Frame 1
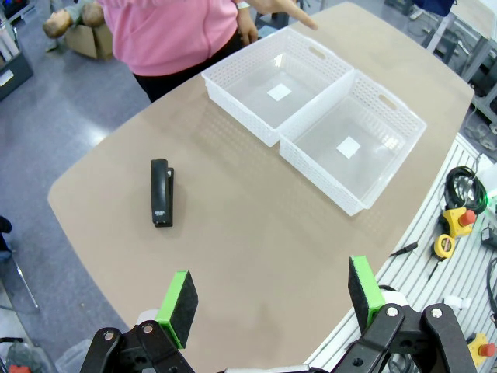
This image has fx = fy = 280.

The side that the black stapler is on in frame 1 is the left.
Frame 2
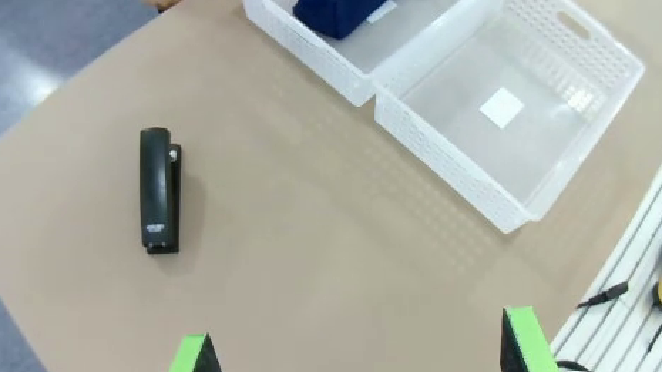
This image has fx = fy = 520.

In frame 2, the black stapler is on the left.
